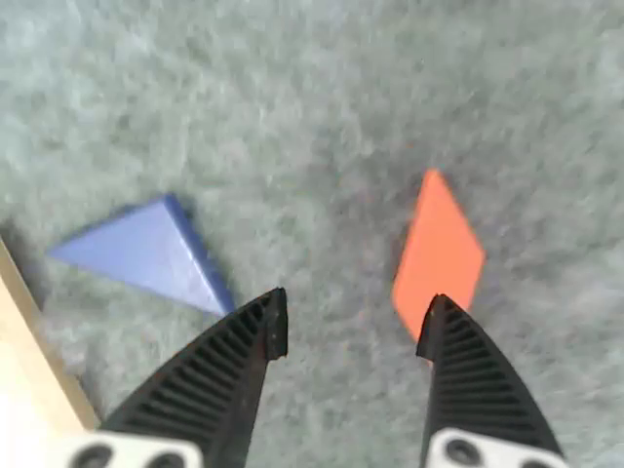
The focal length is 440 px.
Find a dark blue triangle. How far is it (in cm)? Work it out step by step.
Position in the image: (147, 252)
Edge pixels: (139, 286), (171, 195)
Apparent span = sqrt((171 - 139)**2 + (286 - 195)**2) = 96 px
Actual span ~ 3.3 cm
Distance = focal length * actual span / apparent span = 440 * 3.3 / 96 = 15.1 cm
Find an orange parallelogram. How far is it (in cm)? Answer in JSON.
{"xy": [439, 255], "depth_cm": 15.1}
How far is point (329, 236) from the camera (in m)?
0.157
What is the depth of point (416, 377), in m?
0.165
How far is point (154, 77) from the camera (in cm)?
14.8
